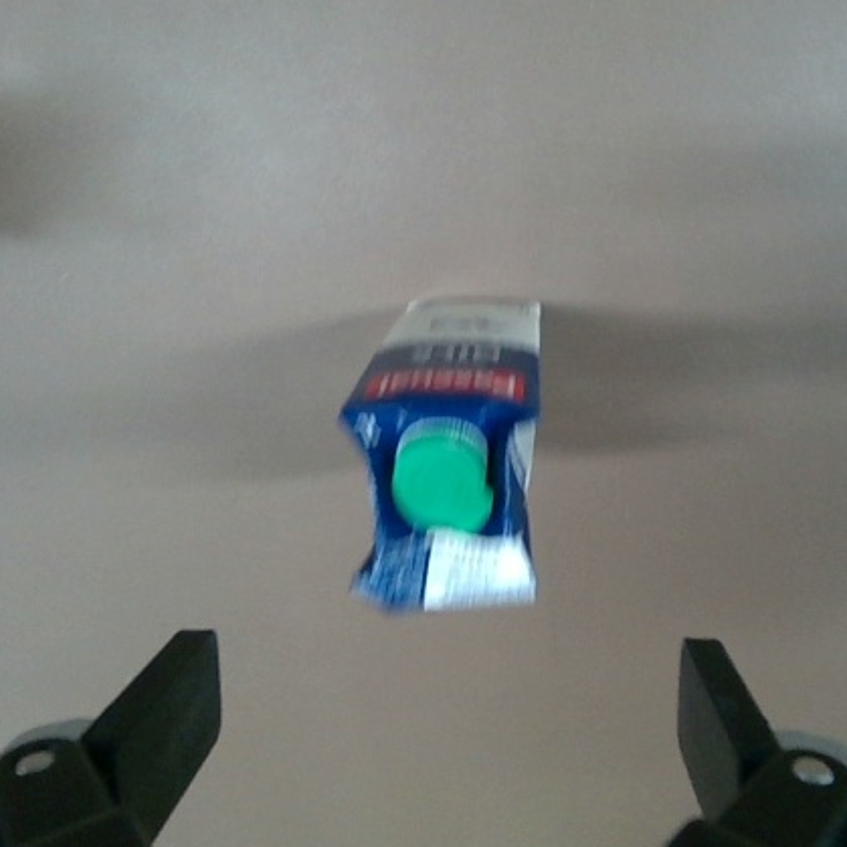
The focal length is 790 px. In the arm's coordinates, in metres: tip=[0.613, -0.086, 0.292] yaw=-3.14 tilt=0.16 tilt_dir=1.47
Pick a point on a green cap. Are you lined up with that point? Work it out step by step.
Green cap: at (441, 488)
Where the gripper would land: (472, 502)
Offset right in the picture ≈ -0.010 m
Offset up in the picture ≈ 0.005 m
Picture right, in the arm's axes = (cos(yaw), sin(yaw)) = (cos(-3.14), sin(-3.14)) = (-1.000, -0.002)
Picture up, in the arm's axes = (-sin(yaw), cos(yaw)) = (0.002, -1.000)
Move = offset right · picture right + offset up · picture up = -0.010 · (-1.000, -0.002) + 0.005 · (0.002, -1.000) = (0.010, -0.005) m
Target = tip + move = (0.613, -0.086) + (0.010, -0.005) = (0.623, -0.091) m
Length of the move = √(0.010² + (-0.005)²) = 0.011 m
Lined up (within 0.02 m)? 0.011 < 0.02, so yes
